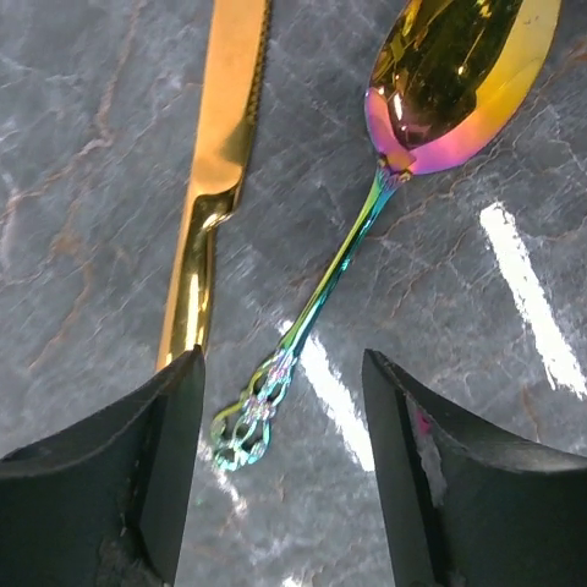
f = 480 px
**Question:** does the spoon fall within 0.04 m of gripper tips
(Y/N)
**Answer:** N

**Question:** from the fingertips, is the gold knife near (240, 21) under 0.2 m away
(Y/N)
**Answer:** Y

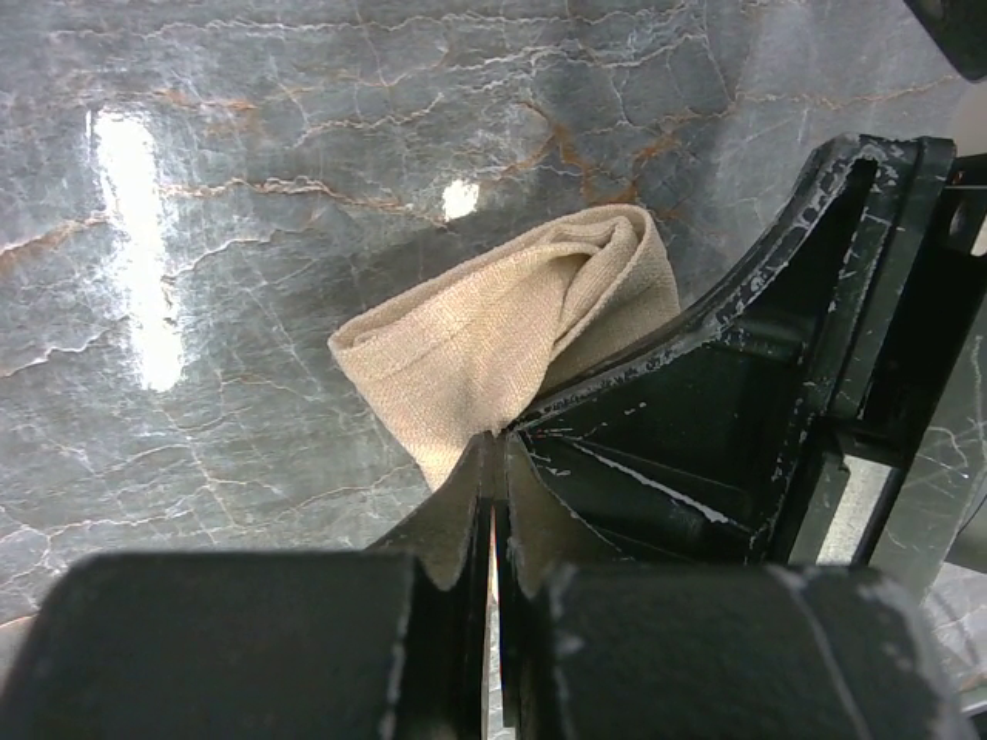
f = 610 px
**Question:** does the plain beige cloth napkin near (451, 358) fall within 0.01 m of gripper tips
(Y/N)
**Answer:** N

